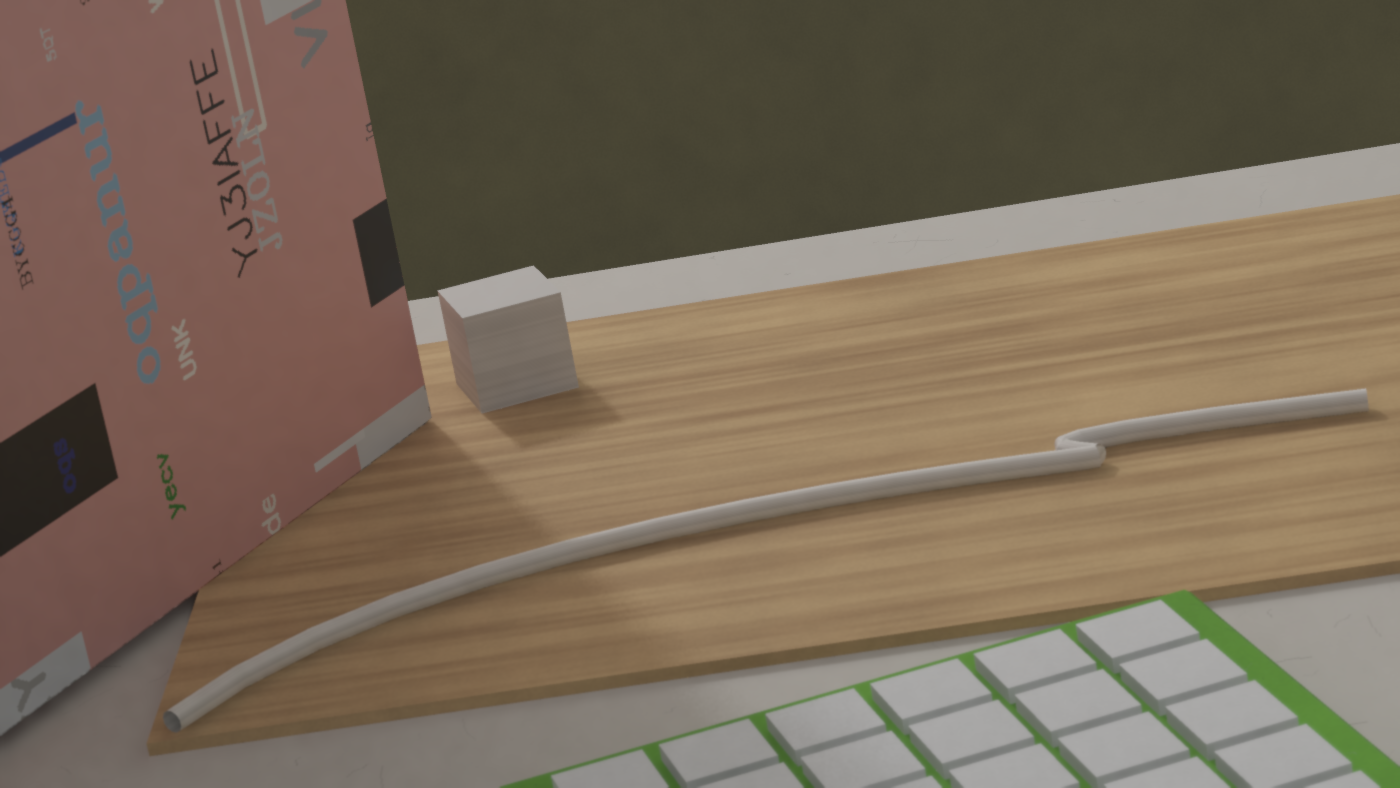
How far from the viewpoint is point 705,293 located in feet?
2.86

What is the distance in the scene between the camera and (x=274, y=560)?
75.2 centimetres

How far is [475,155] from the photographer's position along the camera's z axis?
125.1 cm

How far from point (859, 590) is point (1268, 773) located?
140 millimetres

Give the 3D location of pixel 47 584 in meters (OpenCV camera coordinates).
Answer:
(-0.126, 0.037, 0.701)

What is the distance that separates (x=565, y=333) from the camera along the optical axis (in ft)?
2.67

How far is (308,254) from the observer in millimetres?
771

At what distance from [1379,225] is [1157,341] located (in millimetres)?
77

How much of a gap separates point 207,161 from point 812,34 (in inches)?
20.50

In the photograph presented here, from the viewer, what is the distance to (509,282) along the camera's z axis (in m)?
0.82

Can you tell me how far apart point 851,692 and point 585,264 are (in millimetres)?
660

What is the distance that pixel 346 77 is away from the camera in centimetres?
78.1

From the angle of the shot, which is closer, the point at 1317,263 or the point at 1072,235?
the point at 1317,263

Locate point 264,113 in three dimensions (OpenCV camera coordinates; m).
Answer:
(-0.091, -0.058, 0.756)

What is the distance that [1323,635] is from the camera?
0.64 meters

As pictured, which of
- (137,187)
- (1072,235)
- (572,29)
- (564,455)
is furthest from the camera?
(572,29)

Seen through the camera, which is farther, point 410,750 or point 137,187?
point 137,187
